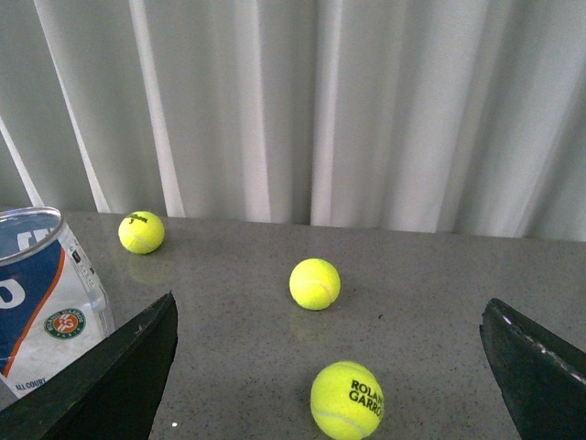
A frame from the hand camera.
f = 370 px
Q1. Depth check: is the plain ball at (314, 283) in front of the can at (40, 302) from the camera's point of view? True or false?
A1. False.

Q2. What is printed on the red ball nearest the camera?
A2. That ball is yellow, not red; it reads "Roland Garros".

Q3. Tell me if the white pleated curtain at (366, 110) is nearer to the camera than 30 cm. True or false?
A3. False.

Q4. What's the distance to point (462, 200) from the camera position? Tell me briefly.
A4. 69.3 cm from the camera.

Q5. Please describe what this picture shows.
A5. Three yellow tennis balls and a partly visible blue and white container rest on a dark grey surface in front of a pale curtain, with two black gripper fingers in the foreground.

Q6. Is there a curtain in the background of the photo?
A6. Yes, a pale curtain hangs behind the surface.

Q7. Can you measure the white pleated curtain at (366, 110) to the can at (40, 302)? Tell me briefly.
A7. Roughly 50.9 cm in a straight line.

